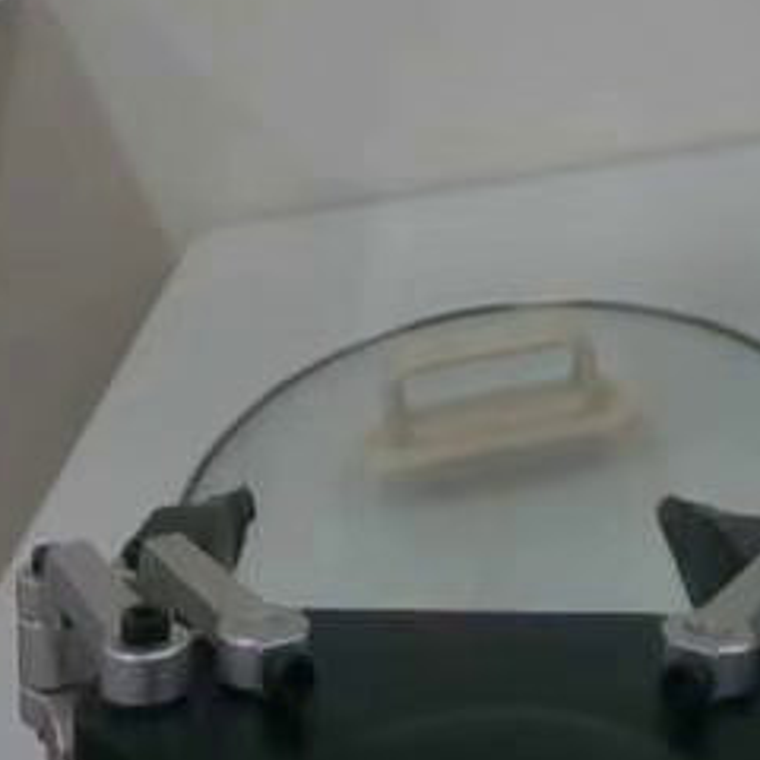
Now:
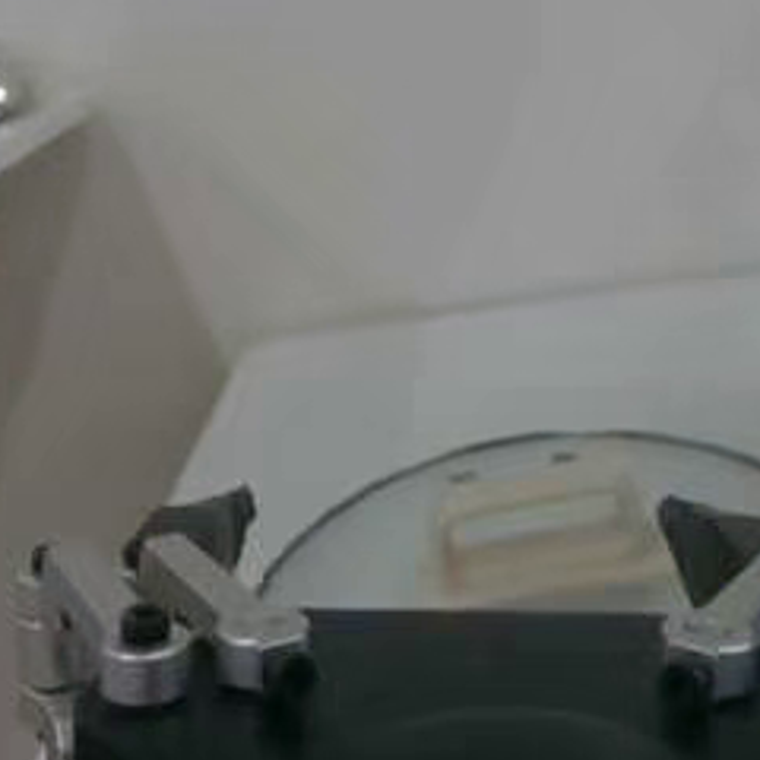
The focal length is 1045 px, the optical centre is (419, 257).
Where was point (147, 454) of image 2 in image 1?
[92, 345]
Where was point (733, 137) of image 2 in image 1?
[692, 11]
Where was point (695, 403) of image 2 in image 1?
[652, 275]
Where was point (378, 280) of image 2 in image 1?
[329, 164]
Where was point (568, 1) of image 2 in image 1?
out of view
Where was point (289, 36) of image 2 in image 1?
out of view
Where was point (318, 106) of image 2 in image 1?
out of view
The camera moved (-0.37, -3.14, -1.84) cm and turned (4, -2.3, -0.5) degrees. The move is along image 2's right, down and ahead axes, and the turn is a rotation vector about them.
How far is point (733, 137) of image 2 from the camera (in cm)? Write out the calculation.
Same point in image 1: (692, 11)
Lens distortion: small
With the camera's turn undone = (692, 11) rotated by (-4, 2.3, 0.5) degrees = (735, 87)
Shift in y = 87 - 137 = -50 px
Pixels from centre = 87 - 257 = -170 px
Depth = (focal length · move down - pixels from centre · move ahead) / shift = (1045 · (-3.14) - (-170) · (-1.84)) / (-50) = (-3281.3 - 312.8) / (-50) = -3594.1 / (-50) = 71.9 cm
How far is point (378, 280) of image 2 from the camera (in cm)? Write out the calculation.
Same point in image 1: (329, 164)
Lens distortion: small
With the camera's turn undone = (329, 164) rotated by (-4, 2.3, 0.5) degrees = (372, 237)
Shift in y = 237 - 280 = -43 px
Pixels from centre = 237 - 257 = -20 px
Depth = (focal length · move down - pixels from centre · move ahead) / shift = (1045 · (-3.14) - (-20) · (-1.84)) / (-43) = (-3281.3 - 36.8) / (-43) = -3318.1 / (-43) = 77.2 cm
